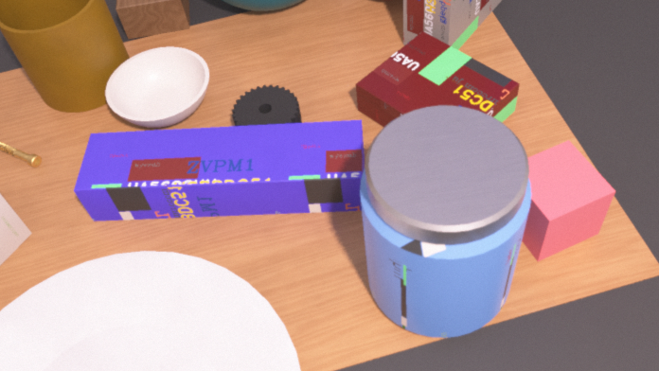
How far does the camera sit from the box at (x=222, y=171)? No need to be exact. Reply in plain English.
The camera is 438 mm from the box at (x=222, y=171).
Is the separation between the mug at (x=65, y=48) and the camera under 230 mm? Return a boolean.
false
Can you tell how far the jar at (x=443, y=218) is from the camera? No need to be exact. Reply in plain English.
That's 310 mm.
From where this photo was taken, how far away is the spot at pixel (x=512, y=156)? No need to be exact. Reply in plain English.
Roughly 328 mm.
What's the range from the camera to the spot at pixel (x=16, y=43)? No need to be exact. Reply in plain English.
It's 487 mm away.
